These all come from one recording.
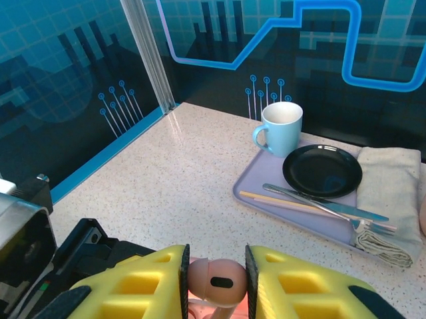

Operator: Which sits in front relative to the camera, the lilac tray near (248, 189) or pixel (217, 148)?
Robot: The lilac tray near (248, 189)
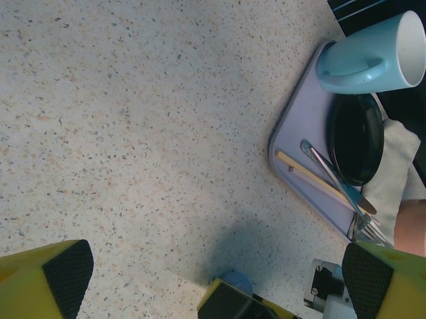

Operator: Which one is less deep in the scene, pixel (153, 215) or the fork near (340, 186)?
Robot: Pixel (153, 215)
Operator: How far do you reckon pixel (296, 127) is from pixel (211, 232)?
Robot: 6.8 inches
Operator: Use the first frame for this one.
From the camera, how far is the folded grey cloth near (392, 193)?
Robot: 17.8 inches
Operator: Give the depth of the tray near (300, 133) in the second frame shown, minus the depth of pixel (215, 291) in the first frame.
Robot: 10.2 inches
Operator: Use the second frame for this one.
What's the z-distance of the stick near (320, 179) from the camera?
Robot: 14.1 inches
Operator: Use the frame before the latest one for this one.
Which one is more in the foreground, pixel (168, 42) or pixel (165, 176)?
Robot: Pixel (165, 176)
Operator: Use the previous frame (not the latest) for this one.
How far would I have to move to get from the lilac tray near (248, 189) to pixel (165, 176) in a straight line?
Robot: 8.1 inches
